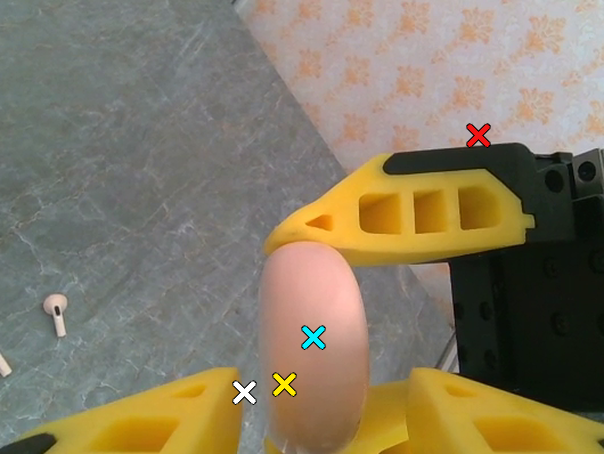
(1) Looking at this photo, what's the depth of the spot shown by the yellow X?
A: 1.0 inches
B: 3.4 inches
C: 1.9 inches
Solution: B: 3.4 inches
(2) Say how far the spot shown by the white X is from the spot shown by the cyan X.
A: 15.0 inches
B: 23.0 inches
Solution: A: 15.0 inches
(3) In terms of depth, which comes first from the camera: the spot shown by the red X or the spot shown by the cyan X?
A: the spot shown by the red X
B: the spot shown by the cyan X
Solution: B: the spot shown by the cyan X
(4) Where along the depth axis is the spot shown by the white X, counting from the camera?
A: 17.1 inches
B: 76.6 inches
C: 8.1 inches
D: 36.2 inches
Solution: A: 17.1 inches
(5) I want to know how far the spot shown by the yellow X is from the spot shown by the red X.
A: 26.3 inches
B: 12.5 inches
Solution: A: 26.3 inches
